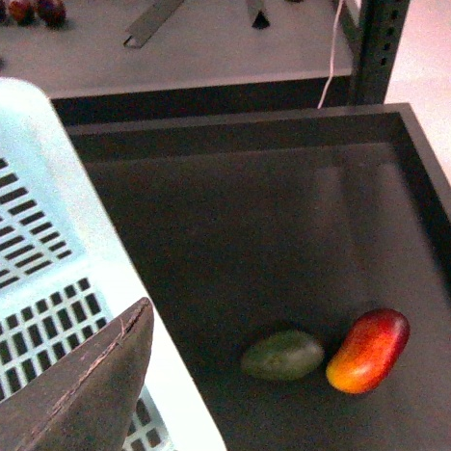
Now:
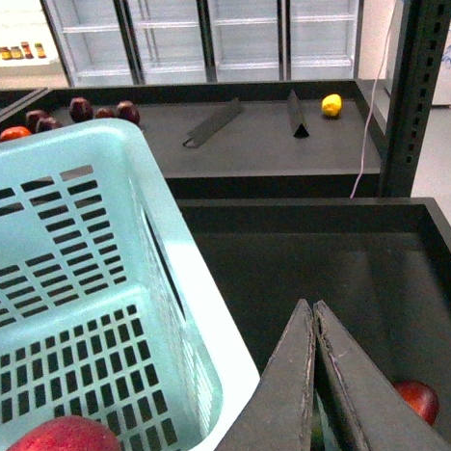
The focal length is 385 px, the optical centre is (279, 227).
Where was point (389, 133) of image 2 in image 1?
[363, 27]
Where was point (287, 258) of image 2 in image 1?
[255, 181]
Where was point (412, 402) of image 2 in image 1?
[386, 331]
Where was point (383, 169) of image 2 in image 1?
[354, 69]
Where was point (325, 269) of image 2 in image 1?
[295, 190]
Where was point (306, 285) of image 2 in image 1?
[278, 211]
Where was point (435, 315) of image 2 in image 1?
[407, 234]
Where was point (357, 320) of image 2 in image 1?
[330, 245]
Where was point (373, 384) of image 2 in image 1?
on the gripper
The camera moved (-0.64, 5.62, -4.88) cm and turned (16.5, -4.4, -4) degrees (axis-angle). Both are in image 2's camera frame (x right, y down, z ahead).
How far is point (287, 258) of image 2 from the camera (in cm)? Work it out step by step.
Same point in image 1: (255, 181)
Lens distortion: small
Corrected for the turn = (255, 181) rotated by (-16.5, 4.4, 4) degrees = (284, 292)
Parallax in y = 292 - 258 = 34 px
Pixels from centre = 292 - 227 = 65 px
Depth = (focal length * move down - pixels from centre * move ahead) / parallax = (385 * 5.62 - 65 * (-4.88)) / 34 = (2163.7 - (-317.2)) / 34 = 2480.9 / 34 = 73.0 cm
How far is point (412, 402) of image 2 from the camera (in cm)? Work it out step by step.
Same point in image 1: (386, 331)
Lens distortion: small
Corrected for the turn = (386, 331) rotated by (-16.5, 4.4, 4) degrees = (423, 479)
Parallax in y = 479 - 402 = 77 px
Pixels from centre = 479 - 227 = 252 px
Depth = (focal length * move down - pixels from centre * move ahead) / parallax = (385 * 5.62 - 252 * (-4.88)) / 77 = (2163.7 - (-1229.76)) / 77 = 3393.46 / 77 = 44.1 cm
